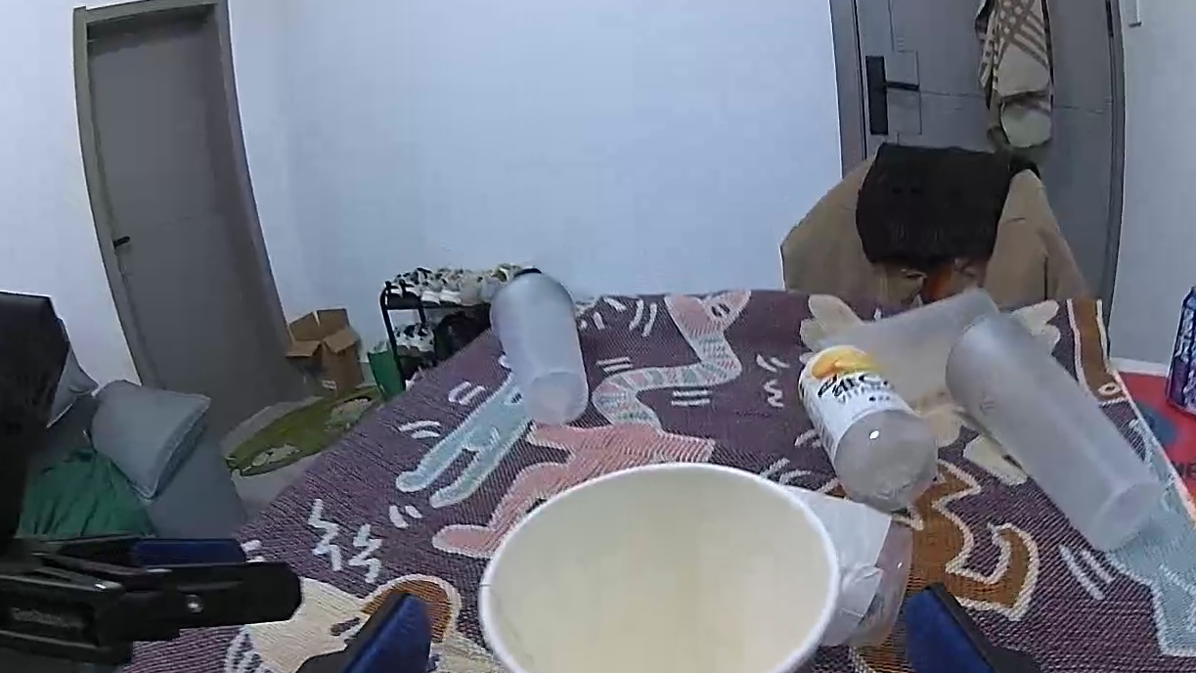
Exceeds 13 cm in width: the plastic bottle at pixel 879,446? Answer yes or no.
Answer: no
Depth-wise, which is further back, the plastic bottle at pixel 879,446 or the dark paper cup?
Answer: the plastic bottle
